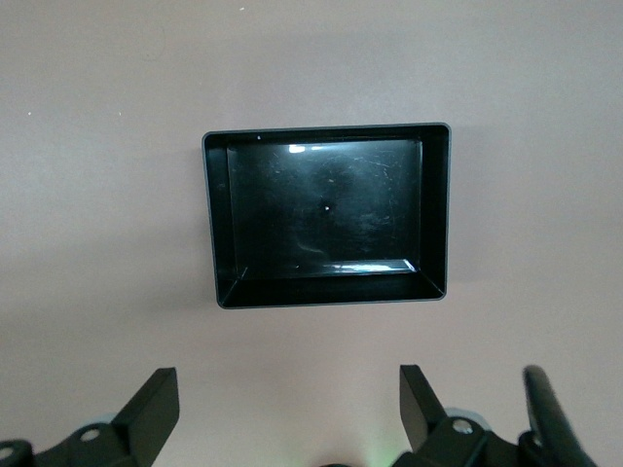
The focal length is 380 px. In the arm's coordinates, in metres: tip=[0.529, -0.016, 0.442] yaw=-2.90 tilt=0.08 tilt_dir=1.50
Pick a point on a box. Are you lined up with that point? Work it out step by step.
Box: pixel (215, 215)
Going straight down, the gripper lands at: (310, 220)
Error right in the image ≈ -0.129 m
Error up in the image ≈ 0.019 m
Image right, in the arm's axes = (cos(yaw), sin(yaw)) = (cos(-2.90), sin(-2.90)) = (-0.971, -0.239)
Image up, in the arm's axes = (-sin(yaw), cos(yaw)) = (0.239, -0.971)
Move = error right × image right + error up × image up = -0.129 × (-0.971, -0.239) + 0.019 × (0.239, -0.971) = (0.130, 0.012) m
Target = tip + move = (0.529, -0.016) + (0.130, 0.012) = (0.659, -0.004) m
Length of the move = √(0.130² + 0.012²) = 0.131 m
Lined up (within 0.02 m)? 0.131 ≥ 0.02, so no
